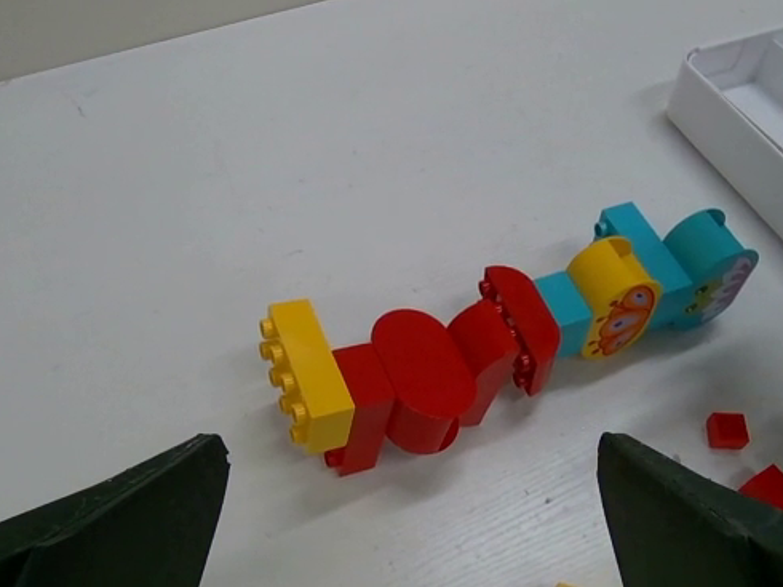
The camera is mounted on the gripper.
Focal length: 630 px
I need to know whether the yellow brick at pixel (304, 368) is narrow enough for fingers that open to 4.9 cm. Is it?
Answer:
Yep
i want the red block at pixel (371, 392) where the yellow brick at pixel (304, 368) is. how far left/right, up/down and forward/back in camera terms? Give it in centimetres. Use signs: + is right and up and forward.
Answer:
(-2.8, 1.0, -0.1)
